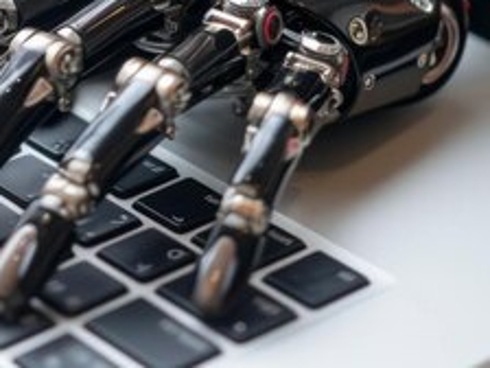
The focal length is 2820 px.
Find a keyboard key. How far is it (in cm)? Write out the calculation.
Position in the image: (237, 318)
Edge pixels: (160, 292), (296, 318)
Size in the image = sqrt((296 - 160)^2 + (318 - 292)^2) = 138 px
Real size ≈ 1.7 cm
Distance from the camera = focal length * real size / size in the image = 2820 * 1.7 / 138 = 34.7 cm
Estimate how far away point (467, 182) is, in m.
0.379
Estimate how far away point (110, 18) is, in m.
0.362
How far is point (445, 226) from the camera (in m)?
0.369
